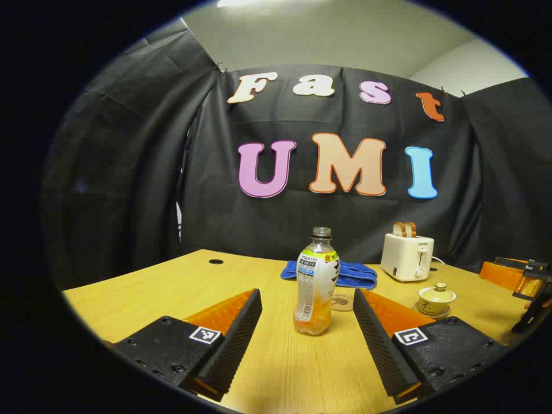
- Which one is closer to the lens, the cream teacup at pixel [437, 299] or the white toaster at pixel [407, 257], in this image? Answer in a sentence.
- The cream teacup is closer.
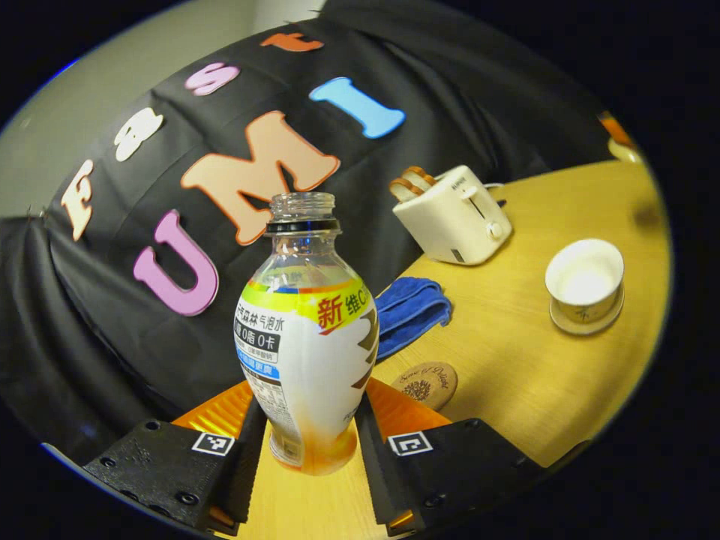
- Which one is closer to the lens, the round coaster at pixel [424, 385] or the folded blue cloth at pixel [410, 311], in this image? Answer in a sentence.
- The round coaster is closer.
